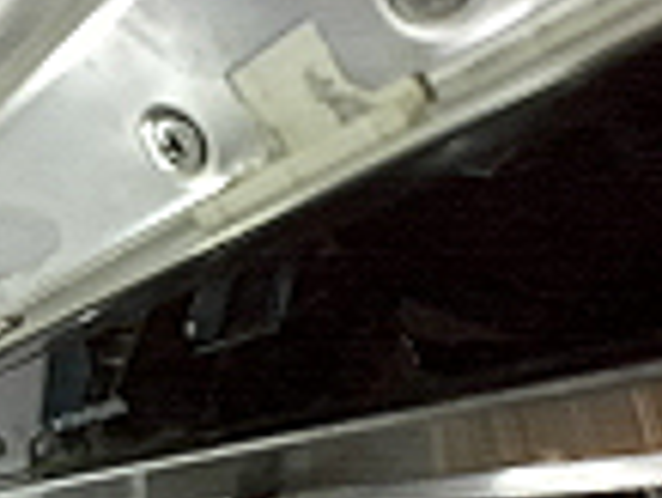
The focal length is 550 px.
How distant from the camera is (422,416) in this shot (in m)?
0.156

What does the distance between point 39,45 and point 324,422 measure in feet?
0.427

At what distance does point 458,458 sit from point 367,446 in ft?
0.097

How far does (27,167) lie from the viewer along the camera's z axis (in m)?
0.172

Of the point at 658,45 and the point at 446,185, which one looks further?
the point at 446,185

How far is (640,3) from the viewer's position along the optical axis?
0.297 ft

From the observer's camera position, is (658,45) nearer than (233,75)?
Yes

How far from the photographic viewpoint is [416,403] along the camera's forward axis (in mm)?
156

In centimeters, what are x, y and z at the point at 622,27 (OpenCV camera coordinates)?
(5.2, -4.0, 9.3)

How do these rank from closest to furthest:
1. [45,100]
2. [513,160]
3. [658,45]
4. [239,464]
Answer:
[658,45]
[513,160]
[45,100]
[239,464]

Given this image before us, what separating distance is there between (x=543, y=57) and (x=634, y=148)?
0.087ft

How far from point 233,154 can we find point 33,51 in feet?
0.191

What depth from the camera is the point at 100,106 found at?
147 millimetres

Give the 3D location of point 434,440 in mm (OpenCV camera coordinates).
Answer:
(30, 56, 158)

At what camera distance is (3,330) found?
0.732ft

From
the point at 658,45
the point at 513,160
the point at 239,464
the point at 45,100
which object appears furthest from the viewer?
the point at 239,464

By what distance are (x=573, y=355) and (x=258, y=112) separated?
0.095 meters

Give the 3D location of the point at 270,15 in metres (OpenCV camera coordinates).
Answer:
(-0.012, -0.049, 0.117)

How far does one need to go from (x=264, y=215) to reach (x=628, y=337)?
0.094 meters

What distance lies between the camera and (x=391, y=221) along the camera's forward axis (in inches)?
5.38

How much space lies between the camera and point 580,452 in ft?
0.444

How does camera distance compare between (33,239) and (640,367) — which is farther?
(33,239)

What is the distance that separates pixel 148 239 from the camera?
0.549 ft
